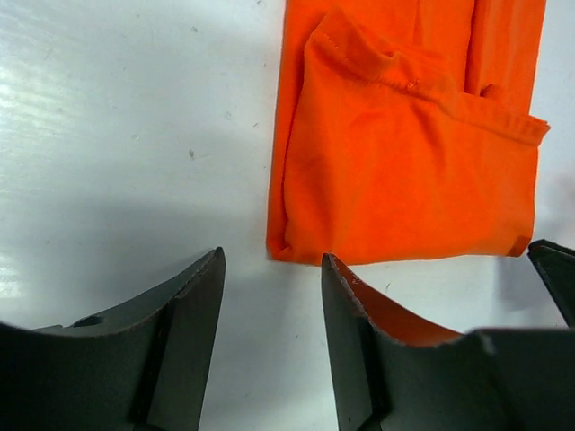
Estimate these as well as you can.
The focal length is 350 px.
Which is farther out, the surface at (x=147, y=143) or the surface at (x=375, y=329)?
surface at (x=147, y=143)
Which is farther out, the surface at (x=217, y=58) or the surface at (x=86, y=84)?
surface at (x=217, y=58)
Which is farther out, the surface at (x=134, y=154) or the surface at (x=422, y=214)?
surface at (x=422, y=214)
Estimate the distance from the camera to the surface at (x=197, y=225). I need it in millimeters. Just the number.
153
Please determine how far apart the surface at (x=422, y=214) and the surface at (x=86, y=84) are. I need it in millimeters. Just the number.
185
